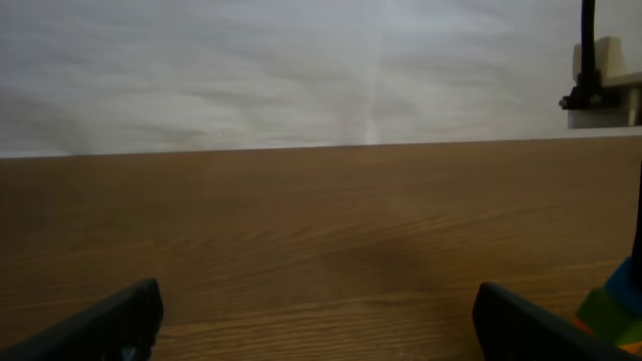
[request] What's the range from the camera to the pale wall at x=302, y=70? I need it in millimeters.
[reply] Roughly 591 mm.
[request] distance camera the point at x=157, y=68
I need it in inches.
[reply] Maybe 21.2 in.
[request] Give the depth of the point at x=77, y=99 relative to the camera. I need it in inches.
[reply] I'd estimate 21.1 in.
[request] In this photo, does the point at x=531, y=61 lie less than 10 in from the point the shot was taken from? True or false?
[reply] False
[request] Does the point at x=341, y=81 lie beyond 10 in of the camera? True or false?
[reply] True
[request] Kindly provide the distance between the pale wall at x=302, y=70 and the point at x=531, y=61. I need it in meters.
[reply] Just about 0.484 m.
